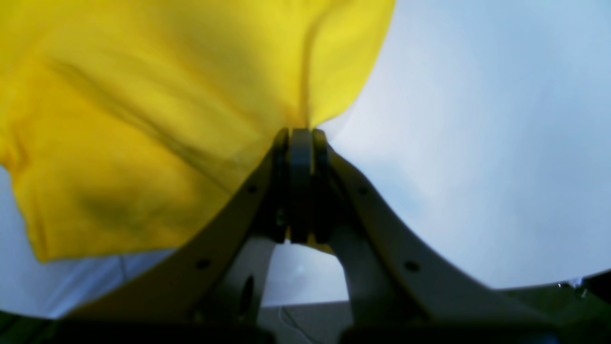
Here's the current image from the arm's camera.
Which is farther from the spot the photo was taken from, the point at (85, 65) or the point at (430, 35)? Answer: point at (430, 35)
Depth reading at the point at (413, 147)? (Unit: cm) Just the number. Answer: 16.5
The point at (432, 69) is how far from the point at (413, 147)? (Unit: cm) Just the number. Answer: 4.8
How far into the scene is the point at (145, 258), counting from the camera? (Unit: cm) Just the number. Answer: 14.8
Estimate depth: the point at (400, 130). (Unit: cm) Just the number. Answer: 16.3
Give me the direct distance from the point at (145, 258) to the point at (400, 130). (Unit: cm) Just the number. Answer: 16.8
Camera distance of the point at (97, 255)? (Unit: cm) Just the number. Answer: 14.7
